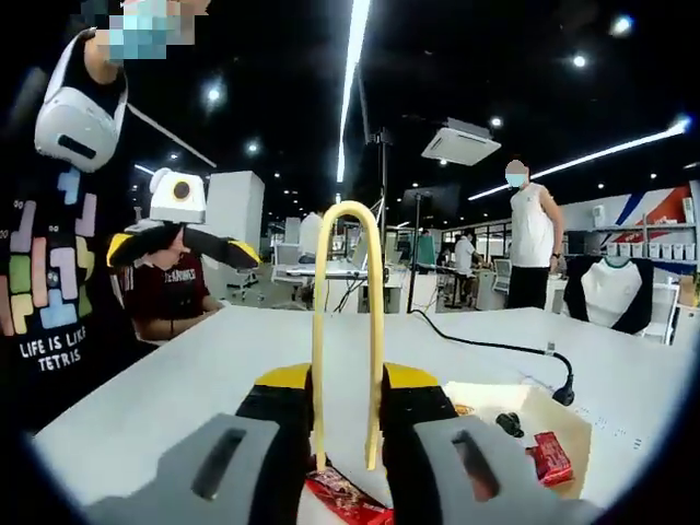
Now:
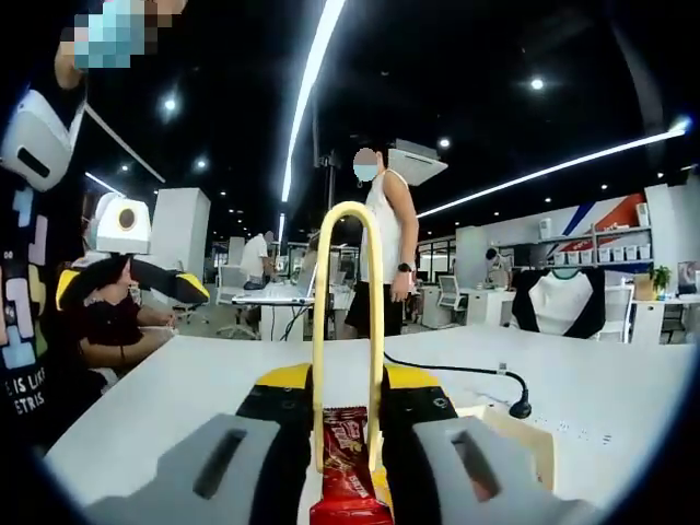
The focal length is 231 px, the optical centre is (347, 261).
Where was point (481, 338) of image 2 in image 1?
[530, 322]
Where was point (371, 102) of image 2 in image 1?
[419, 80]
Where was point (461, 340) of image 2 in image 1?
[509, 323]
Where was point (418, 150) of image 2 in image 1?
[470, 129]
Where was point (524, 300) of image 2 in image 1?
[576, 287]
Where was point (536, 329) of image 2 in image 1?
[586, 319]
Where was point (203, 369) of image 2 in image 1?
[253, 335]
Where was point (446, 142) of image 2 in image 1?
[498, 121]
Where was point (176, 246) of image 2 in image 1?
[232, 226]
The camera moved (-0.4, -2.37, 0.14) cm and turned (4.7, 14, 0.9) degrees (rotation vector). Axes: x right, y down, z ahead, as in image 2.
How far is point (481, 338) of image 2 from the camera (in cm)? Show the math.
Match in image 1: (530, 322)
Lens distortion: too large to triangulate
Depth ≈ 65.5 cm
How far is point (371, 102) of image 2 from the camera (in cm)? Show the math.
Match in image 1: (419, 80)
Lens distortion: too large to triangulate
Depth ≈ 227.0 cm
